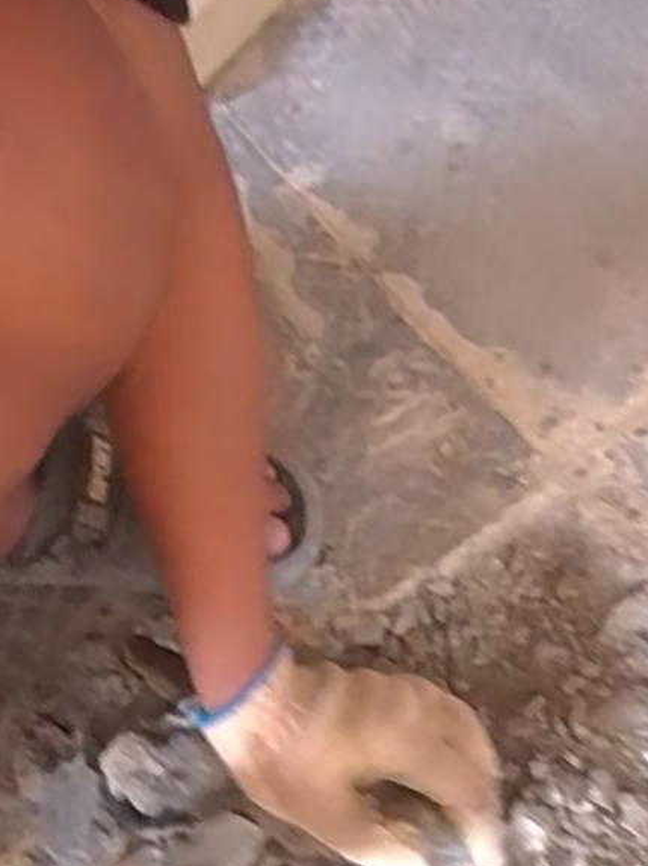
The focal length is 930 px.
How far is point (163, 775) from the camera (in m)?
0.508
